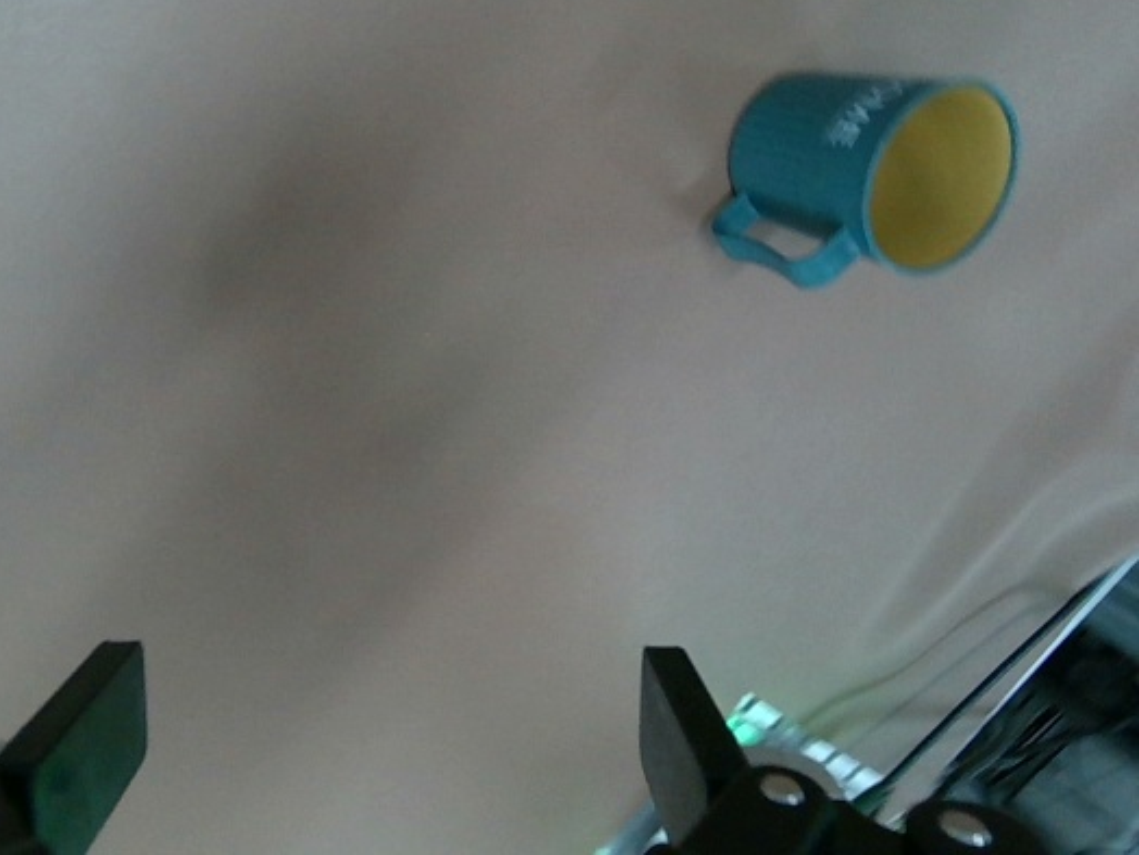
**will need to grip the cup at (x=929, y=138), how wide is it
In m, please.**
0.078 m

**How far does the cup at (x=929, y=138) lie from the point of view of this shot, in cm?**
36.4 cm

